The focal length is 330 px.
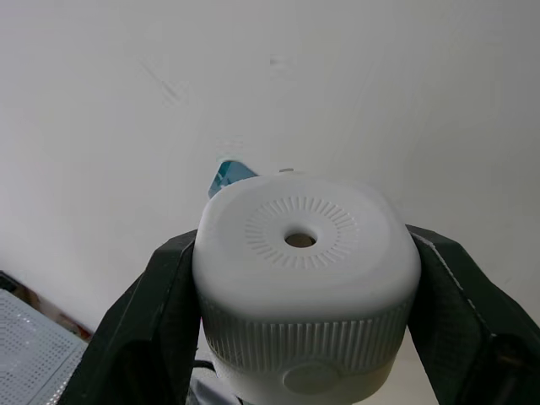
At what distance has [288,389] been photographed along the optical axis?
0.08 meters

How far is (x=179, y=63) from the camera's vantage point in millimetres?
250

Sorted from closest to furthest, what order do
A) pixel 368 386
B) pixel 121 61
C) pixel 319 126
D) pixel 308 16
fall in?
1. pixel 368 386
2. pixel 308 16
3. pixel 319 126
4. pixel 121 61

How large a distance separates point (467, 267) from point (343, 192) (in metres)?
0.04

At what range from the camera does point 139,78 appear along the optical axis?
278 mm

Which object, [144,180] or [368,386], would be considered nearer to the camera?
[368,386]

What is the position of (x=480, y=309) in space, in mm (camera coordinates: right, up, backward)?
(39, -20, -60)

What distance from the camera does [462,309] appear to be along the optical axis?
0.06 m

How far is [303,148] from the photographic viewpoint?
249 mm

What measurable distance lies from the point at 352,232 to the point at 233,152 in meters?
0.21

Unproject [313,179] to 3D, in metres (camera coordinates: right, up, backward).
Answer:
(0.013, 0.007, -0.102)

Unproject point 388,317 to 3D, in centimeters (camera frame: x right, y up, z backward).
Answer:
(2.5, -2.5, -7.1)

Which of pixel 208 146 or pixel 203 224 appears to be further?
pixel 208 146

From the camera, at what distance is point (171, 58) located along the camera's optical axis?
0.25 m

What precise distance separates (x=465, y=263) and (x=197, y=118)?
0.814 feet

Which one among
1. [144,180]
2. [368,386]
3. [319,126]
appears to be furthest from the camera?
[144,180]

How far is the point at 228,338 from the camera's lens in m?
0.07

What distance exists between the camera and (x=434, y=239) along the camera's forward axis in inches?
3.18

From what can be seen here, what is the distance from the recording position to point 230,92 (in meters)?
0.25

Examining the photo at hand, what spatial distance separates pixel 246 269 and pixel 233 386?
3.5cm

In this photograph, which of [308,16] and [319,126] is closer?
[308,16]

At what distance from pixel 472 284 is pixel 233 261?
0.05 meters
